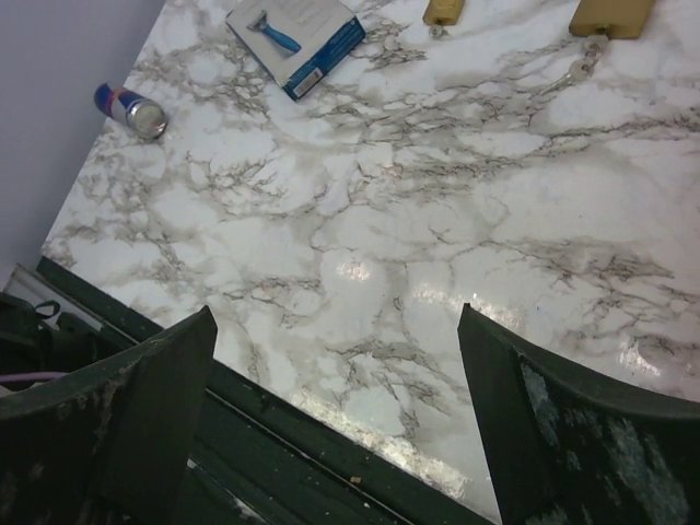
Given point [96, 144] and point [664, 113], return the one farther from the camera. Answer in a sentence. Point [96, 144] is deeper.
Given point [234, 208] and point [625, 104], return the one farther from the camera. Answer in a sentence. Point [234, 208] is deeper.
Given point [520, 175] and point [293, 201], return the one farther from the camera. Answer in a sentence. Point [293, 201] is deeper.
Compute the depth of point [467, 491] in camera coordinates. Answer in a sentence. It's 0.313 metres away.
Please compute the straight-line distance between point [293, 201] and point [467, 491]. Tell me briefly. approx 0.322 metres
Estimate how far point [520, 175] lies from point [96, 144] in the physical scene. Tell me briefly. About 0.676 metres apart.
